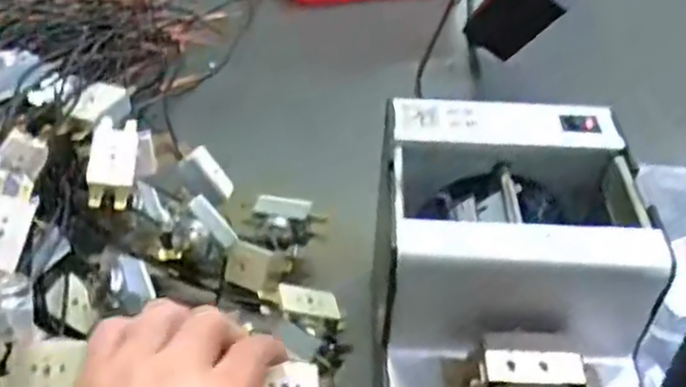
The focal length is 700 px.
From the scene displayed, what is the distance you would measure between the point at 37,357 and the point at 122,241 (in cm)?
11.2

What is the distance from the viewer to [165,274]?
44.5 cm

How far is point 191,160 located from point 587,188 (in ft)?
0.822

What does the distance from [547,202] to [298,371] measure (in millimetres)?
170

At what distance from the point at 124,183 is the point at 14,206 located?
0.070m

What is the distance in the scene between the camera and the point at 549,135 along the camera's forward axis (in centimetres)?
37.4

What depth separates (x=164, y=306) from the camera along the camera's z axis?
32.1cm

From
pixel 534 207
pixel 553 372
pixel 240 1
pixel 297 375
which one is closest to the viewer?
pixel 553 372

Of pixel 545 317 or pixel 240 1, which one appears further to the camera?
pixel 240 1

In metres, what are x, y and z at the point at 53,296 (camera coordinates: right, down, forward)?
(-0.176, 0.063, 0.426)

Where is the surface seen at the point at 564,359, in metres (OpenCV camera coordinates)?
(0.101, 0.075, 0.318)

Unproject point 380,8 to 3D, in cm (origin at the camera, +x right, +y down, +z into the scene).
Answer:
(3.9, -19.0, 72.2)

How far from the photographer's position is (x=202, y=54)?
65.2cm

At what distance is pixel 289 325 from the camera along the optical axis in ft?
1.313

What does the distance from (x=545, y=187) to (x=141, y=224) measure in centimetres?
24.9

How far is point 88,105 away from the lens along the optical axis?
0.470 meters

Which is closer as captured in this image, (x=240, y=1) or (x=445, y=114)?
(x=445, y=114)

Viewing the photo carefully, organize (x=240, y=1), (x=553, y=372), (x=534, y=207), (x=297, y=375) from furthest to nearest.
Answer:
1. (x=240, y=1)
2. (x=534, y=207)
3. (x=297, y=375)
4. (x=553, y=372)

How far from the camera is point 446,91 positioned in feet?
2.119

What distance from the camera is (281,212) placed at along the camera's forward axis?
464mm

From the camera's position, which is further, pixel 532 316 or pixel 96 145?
pixel 96 145

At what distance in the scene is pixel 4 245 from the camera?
372 mm

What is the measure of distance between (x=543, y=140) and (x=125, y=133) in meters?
0.257
